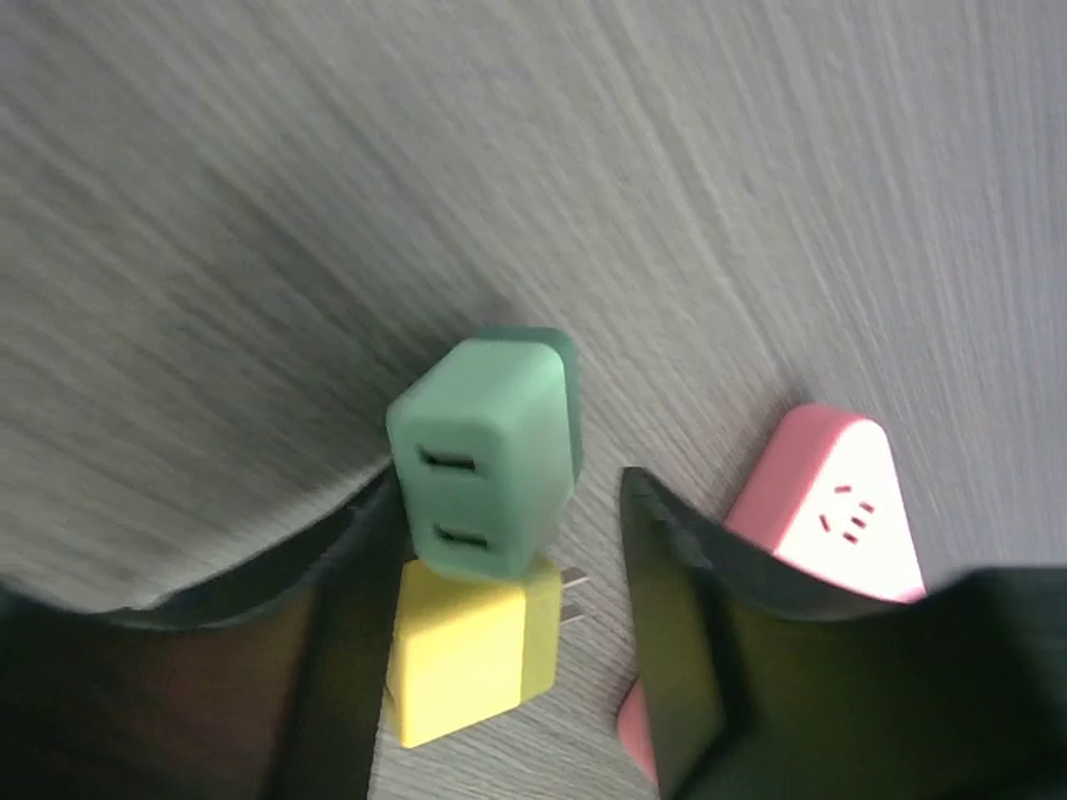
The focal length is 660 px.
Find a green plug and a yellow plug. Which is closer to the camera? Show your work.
Green plug: pixel (487, 432), depth: about 11.5 cm
Yellow plug: pixel (475, 645), depth: about 15.5 cm
Compare the depths: 11.5 < 15.5
Answer: green plug
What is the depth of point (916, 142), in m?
0.247
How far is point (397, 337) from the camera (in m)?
0.149
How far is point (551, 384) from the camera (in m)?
0.130
